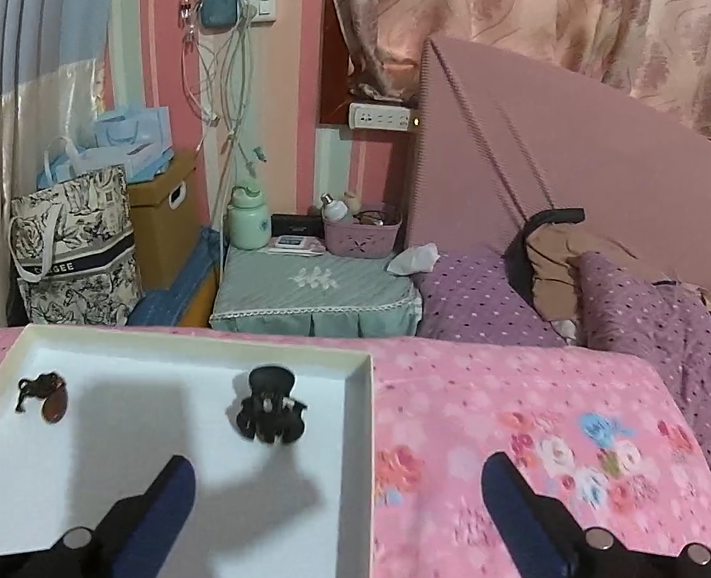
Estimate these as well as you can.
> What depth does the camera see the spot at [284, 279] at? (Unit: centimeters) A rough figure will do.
94
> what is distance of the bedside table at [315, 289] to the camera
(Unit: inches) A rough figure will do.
36
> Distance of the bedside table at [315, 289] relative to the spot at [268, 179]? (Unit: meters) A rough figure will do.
0.35
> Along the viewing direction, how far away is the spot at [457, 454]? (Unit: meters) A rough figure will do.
0.27
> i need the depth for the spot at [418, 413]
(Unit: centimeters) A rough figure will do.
30
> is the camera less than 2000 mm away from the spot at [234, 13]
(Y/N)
Y
